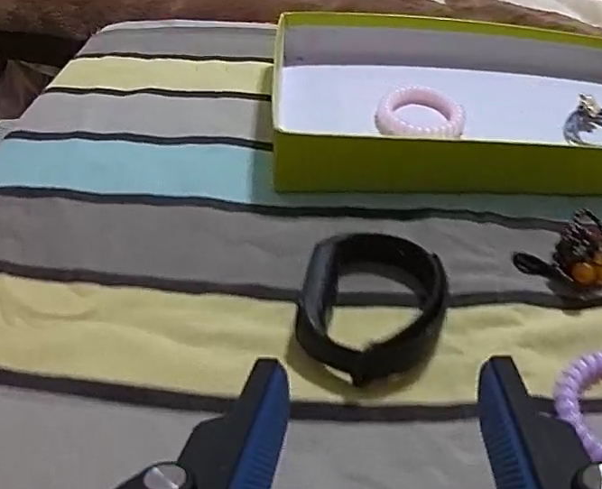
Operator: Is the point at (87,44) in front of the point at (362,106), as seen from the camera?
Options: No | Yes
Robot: No
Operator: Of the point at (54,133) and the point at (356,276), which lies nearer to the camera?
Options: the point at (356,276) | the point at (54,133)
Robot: the point at (356,276)
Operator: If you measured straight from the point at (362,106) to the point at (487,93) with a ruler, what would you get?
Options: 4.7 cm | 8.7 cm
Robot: 8.7 cm
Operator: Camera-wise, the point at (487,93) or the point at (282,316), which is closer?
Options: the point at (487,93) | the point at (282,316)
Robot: the point at (282,316)
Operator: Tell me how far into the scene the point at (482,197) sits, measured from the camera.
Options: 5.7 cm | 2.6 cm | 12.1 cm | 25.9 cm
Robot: 25.9 cm
